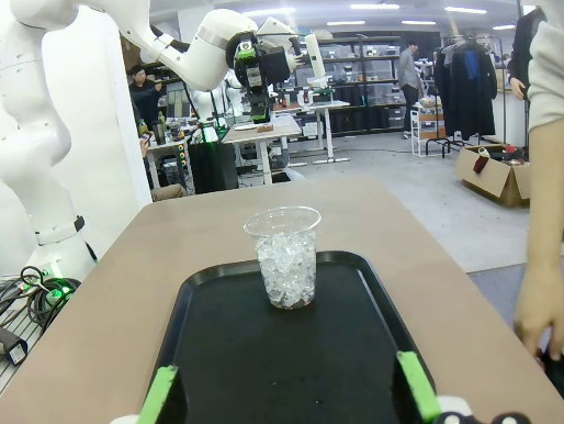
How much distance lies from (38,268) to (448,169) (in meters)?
4.113

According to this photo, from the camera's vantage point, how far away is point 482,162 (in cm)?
322.5

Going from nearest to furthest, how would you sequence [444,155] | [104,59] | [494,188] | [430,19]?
1. [104,59]
2. [494,188]
3. [444,155]
4. [430,19]

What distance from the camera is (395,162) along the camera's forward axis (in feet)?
15.227

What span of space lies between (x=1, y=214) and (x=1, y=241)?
0.177 m

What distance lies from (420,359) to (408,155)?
4.801 meters

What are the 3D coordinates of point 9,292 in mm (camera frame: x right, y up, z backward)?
(-673, -190, -815)

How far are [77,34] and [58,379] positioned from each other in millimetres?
1780

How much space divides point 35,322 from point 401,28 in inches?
253.68

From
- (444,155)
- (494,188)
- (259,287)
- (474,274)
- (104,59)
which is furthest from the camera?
(444,155)

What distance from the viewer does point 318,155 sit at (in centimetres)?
522.4

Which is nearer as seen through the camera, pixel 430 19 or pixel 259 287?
pixel 259 287

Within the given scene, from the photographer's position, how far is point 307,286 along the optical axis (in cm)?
47.7

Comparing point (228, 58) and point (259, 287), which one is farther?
point (228, 58)

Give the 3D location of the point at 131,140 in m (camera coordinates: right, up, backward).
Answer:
(-0.760, 0.377, -1.918)

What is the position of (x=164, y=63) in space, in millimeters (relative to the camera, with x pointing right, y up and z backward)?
(-246, 323, -793)

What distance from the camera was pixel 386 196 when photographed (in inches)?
32.30

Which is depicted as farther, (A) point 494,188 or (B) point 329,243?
(A) point 494,188

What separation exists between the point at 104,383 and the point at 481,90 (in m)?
4.478

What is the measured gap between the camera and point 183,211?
0.923 meters

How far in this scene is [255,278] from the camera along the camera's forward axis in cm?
56.5

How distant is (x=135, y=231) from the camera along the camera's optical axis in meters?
0.856

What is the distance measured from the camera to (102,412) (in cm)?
33.3
